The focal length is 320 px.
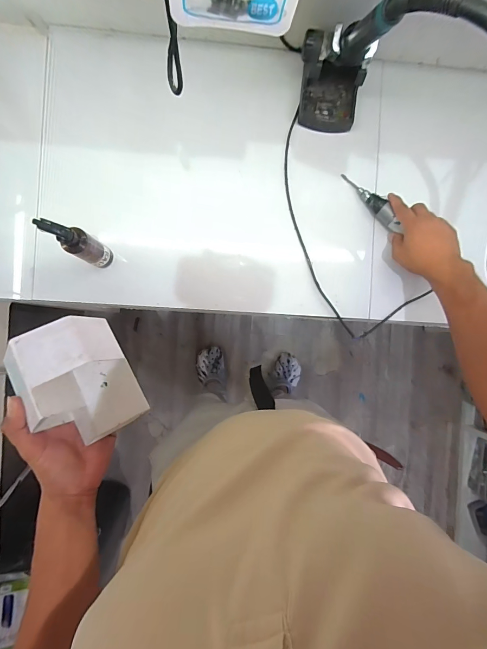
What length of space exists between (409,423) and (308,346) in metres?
0.574

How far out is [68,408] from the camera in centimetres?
33.8

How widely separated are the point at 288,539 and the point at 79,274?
55.1 cm

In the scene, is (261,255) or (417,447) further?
(417,447)

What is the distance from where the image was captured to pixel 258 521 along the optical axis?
0.224 meters

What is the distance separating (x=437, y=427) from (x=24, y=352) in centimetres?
159.0

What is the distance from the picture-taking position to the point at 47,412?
0.310 meters

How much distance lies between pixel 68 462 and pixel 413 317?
583 mm

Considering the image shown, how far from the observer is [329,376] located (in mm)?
1387

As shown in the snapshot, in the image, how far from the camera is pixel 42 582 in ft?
1.084

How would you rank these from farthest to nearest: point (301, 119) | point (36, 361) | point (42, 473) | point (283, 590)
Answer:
point (301, 119) → point (42, 473) → point (36, 361) → point (283, 590)

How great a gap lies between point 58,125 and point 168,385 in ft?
3.402

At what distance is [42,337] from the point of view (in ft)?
1.039

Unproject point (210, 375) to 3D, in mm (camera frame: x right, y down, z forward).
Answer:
(-133, 208, 1305)

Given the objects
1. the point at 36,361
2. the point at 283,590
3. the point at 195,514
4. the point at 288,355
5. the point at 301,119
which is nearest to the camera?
the point at 283,590

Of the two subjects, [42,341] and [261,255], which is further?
[261,255]

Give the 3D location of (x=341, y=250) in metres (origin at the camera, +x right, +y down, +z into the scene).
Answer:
(0.190, -0.143, 0.623)

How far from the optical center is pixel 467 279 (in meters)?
0.441

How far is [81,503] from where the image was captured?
1.197 ft

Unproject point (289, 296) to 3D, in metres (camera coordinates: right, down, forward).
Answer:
(0.084, -0.051, 0.583)

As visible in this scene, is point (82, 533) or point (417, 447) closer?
point (82, 533)

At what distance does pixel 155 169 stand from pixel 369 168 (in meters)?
0.386

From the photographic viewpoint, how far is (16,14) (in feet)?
1.748
